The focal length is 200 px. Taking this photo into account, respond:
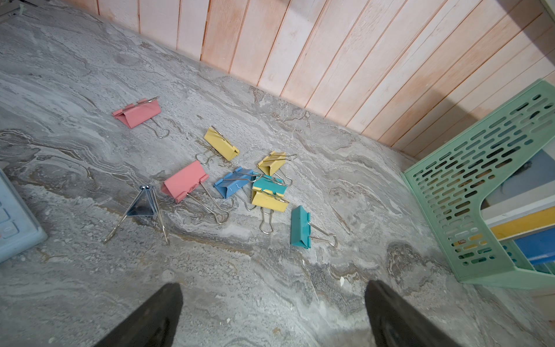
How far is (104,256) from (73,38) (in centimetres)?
31.6

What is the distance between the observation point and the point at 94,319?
14.3 cm

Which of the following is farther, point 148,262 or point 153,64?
point 153,64

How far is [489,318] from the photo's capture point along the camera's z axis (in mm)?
364

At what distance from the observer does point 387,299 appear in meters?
0.079

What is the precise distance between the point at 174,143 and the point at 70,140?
0.329 ft

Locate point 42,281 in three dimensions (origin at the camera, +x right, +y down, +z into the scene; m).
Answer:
(-0.177, 0.076, 0.141)

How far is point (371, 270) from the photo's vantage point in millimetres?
298

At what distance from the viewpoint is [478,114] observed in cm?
60.1

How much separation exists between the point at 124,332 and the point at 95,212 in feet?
0.556

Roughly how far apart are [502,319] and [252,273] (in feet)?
1.707

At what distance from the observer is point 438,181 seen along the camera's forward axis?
0.458m

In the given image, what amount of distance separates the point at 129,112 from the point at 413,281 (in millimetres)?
480

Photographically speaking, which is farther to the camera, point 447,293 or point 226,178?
point 447,293

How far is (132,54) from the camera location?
12.56 inches

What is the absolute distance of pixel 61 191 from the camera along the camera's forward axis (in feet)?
0.579

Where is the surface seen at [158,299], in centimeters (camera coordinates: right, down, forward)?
(-4.9, 4.8, 7.8)

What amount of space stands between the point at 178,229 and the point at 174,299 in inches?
5.13

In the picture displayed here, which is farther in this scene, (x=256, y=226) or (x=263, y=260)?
(x=256, y=226)

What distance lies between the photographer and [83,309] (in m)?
0.143

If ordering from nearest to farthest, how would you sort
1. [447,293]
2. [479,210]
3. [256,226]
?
[256,226]
[447,293]
[479,210]

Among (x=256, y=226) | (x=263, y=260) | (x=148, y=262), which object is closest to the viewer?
(x=148, y=262)

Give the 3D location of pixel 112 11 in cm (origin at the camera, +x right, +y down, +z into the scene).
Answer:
(-30.9, -28.3, 36.4)
